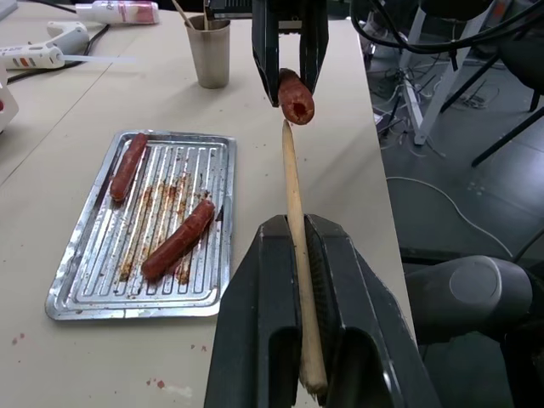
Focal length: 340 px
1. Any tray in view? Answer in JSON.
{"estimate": true}
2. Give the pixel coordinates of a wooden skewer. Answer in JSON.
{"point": [292, 200]}
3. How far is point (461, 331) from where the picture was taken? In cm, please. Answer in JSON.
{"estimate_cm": 41.2}
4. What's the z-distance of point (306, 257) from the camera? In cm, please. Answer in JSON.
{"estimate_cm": 8.1}
